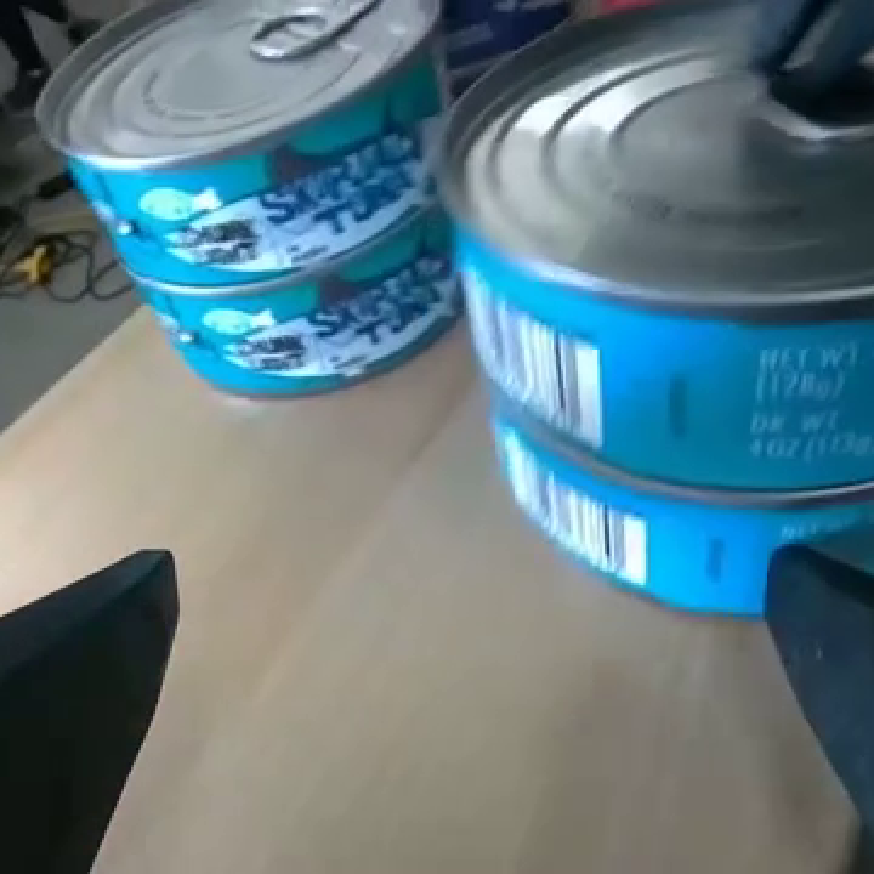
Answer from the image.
Q: To place a caption next to the silver lid near (200, 74) outside the gap between the silver lid near (200, 74) and the gripper, should it sit to the right or left of the silver lid near (200, 74)?
A: Left.
Q: If the photo is rotated 90 degrees clockwise, which ends up farther right: the blue-labelled can near (292, 336) or the silver lid near (200, 74)?
A: The silver lid.
